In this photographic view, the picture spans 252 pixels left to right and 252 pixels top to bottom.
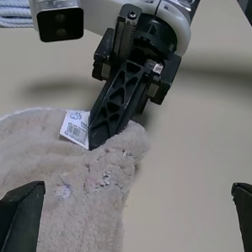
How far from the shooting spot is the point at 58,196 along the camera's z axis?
0.750 feet

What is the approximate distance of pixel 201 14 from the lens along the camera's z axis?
0.548 metres

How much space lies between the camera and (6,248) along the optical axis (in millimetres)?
76

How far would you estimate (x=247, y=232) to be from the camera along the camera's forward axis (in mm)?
106

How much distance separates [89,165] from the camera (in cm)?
24.8

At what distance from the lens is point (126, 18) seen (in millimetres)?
271

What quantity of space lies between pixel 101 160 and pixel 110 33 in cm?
12.1

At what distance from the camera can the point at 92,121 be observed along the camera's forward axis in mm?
277

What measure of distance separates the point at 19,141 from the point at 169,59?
147 millimetres

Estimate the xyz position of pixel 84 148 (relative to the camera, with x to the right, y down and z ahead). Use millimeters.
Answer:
(-34, 18, 270)

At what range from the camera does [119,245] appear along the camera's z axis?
0.211 metres

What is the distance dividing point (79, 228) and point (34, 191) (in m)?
0.110

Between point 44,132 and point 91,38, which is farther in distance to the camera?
point 91,38

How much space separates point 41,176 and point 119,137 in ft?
0.226

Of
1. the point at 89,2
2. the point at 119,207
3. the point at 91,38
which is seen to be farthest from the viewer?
the point at 91,38

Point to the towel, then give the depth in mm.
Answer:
(75, 244), 199 mm

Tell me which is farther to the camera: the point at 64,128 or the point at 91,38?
the point at 91,38

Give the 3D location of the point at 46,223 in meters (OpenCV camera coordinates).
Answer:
(-0.052, 0.065, 0.210)
